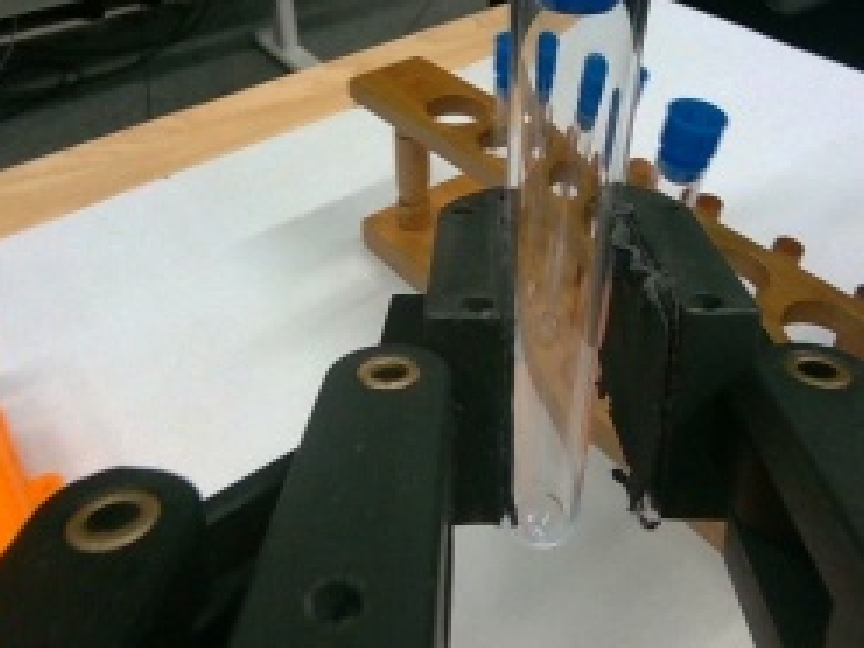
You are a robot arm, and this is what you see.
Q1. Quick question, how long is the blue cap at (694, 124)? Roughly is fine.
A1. 2 centimeters.

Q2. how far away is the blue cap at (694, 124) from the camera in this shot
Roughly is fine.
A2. 20 centimeters, roughly.

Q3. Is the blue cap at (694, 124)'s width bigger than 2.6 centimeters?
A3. No

